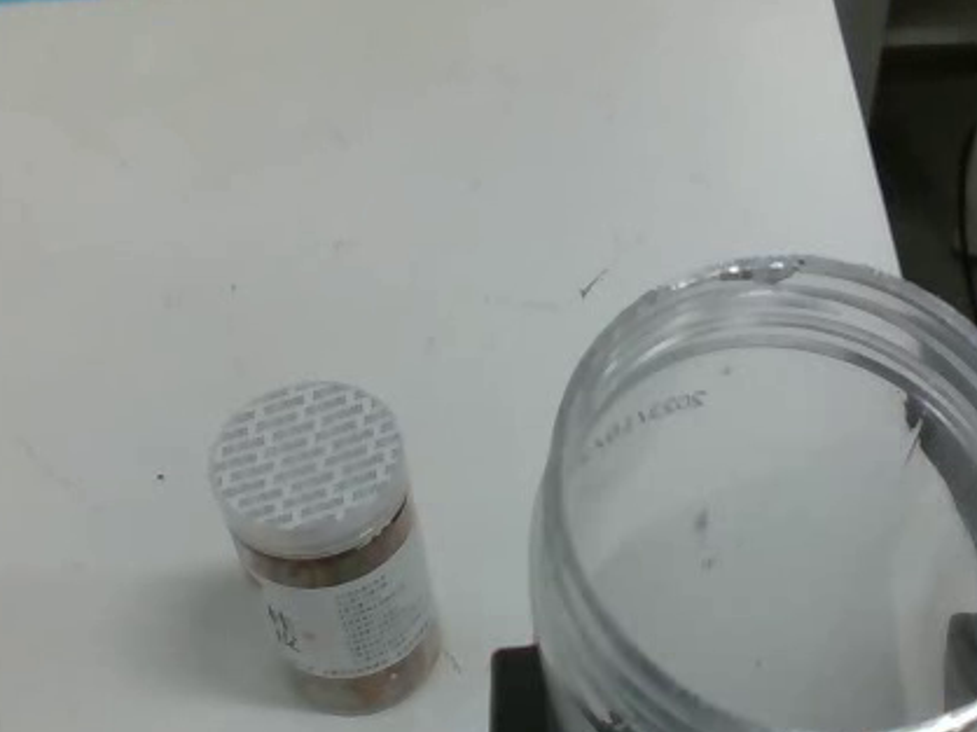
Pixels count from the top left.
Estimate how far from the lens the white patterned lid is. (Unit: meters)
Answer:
0.457
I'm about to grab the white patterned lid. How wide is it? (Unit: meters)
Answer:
0.061
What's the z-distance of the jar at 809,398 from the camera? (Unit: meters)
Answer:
0.192
